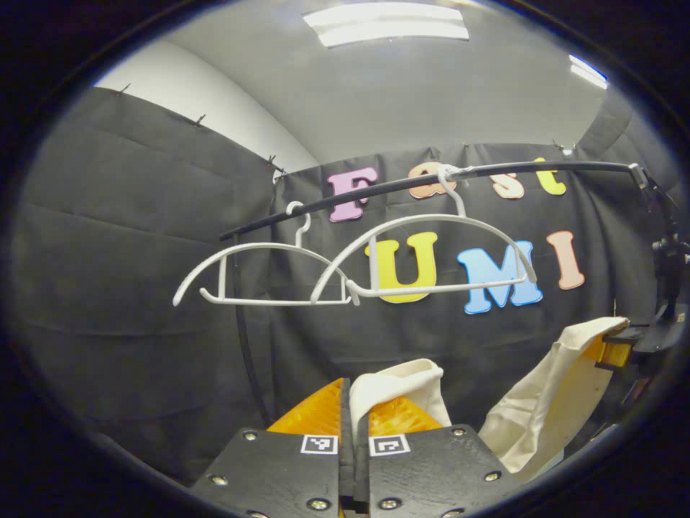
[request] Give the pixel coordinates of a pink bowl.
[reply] No pink bowl in this image
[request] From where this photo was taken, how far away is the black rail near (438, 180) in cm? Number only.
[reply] 29.8
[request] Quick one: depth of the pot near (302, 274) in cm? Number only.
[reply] Not found
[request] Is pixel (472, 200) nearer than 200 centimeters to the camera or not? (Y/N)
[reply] Y
